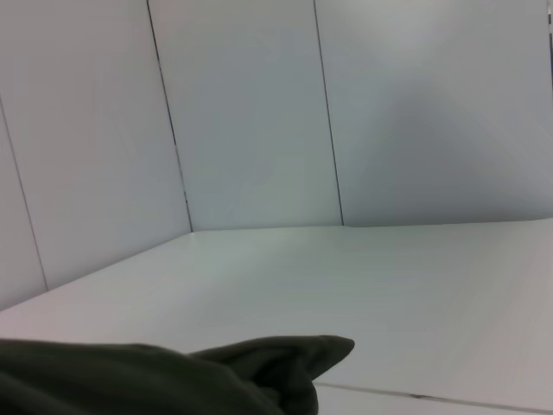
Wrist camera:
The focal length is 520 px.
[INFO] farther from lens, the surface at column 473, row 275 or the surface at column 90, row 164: the surface at column 90, row 164
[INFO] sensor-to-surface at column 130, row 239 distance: 1.110 m
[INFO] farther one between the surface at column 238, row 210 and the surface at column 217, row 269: the surface at column 238, row 210
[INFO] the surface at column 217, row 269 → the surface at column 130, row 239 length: 0.303 m
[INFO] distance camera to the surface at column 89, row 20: 1.024 m
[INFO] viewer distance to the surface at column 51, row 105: 0.956 m
